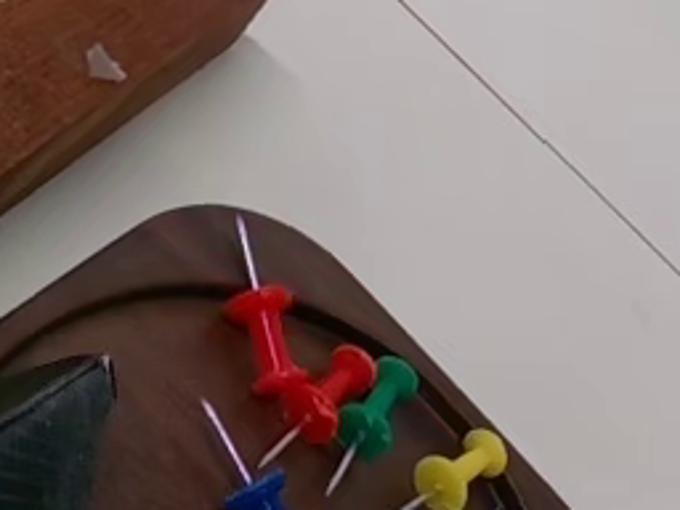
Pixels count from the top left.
**Question:** i need the depth for pixel column 513, row 160
**Answer:** about 25.8cm

**Question:** how far away is pixel column 556, row 173 from the camera in this shot
**Answer:** about 26.5cm

**Question:** What is the distance between the camera and pixel column 551, row 115?
**Answer:** about 27.9cm

**Question:** In this picture, how far from the camera is pixel column 309, row 248?
**Answer:** about 18.0cm

**Question:** From the camera, how far is pixel column 17, row 110?
**Answer:** about 15.1cm

**Question:** How far into the scene is pixel column 282, row 266, counting from the camera?
**Answer:** about 17.4cm

